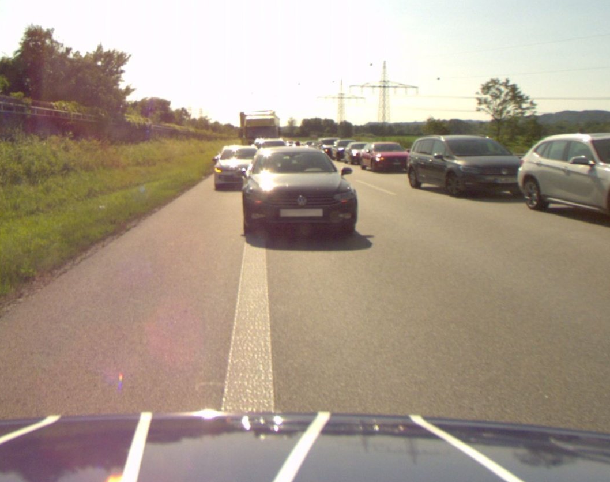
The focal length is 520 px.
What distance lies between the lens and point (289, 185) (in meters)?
8.95

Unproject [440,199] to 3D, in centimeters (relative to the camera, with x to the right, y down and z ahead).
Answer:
(323, -116, 1542)

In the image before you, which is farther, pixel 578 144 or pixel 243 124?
pixel 243 124

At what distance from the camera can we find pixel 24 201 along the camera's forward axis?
11203 millimetres

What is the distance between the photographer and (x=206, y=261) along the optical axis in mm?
7431

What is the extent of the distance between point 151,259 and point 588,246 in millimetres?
6375

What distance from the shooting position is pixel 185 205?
13.8 m

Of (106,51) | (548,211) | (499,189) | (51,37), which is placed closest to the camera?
(548,211)

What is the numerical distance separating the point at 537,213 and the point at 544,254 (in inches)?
156

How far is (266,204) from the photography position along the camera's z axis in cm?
864

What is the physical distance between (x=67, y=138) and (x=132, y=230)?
10.9m

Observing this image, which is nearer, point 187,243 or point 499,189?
point 187,243

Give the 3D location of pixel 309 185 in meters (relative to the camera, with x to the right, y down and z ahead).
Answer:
(-0.02, -0.90, 8.92)

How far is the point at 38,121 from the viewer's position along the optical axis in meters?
16.6

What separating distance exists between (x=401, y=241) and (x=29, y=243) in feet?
19.7

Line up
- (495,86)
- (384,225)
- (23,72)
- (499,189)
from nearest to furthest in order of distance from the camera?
(384,225), (499,189), (23,72), (495,86)

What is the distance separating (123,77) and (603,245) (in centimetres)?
2628

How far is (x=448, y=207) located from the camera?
45.3ft

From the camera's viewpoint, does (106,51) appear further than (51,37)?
Yes

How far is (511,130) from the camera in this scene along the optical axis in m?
66.0

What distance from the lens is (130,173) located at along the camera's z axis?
21.9 metres

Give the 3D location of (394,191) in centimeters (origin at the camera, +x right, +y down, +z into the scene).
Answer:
(245, -159, 1768)

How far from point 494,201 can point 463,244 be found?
6540 mm
